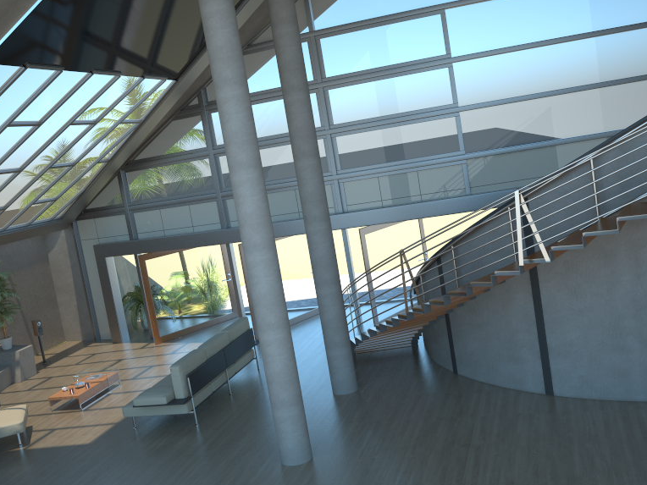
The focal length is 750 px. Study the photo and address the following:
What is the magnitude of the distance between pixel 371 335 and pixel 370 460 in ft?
7.47

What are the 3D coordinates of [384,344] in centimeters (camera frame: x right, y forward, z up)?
(100, 1224, -167)

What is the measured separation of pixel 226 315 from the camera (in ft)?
57.3

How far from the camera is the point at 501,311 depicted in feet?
32.4

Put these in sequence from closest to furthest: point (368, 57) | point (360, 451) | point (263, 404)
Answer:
point (360, 451) → point (263, 404) → point (368, 57)

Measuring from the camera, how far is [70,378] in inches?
569

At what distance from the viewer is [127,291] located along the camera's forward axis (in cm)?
1913

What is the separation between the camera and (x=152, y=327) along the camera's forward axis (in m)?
16.1

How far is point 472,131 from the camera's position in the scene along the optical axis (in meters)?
13.9

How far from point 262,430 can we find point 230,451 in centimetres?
67

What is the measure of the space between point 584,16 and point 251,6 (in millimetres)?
5859

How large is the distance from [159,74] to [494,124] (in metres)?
6.05

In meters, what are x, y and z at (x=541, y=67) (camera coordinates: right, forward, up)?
(3.90, 13.47, 3.14)

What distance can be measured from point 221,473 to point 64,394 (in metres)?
4.81

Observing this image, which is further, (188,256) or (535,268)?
(188,256)

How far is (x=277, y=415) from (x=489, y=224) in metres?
3.65

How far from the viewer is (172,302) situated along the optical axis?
16.5 metres

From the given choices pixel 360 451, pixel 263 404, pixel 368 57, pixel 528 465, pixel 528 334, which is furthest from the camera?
pixel 368 57

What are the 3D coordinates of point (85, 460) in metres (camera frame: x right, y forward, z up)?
(-3.18, 9.99, -2.90)

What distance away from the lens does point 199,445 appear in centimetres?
984

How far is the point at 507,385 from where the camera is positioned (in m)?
10.1

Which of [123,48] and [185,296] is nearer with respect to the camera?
[123,48]

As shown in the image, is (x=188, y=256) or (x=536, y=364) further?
(x=188, y=256)
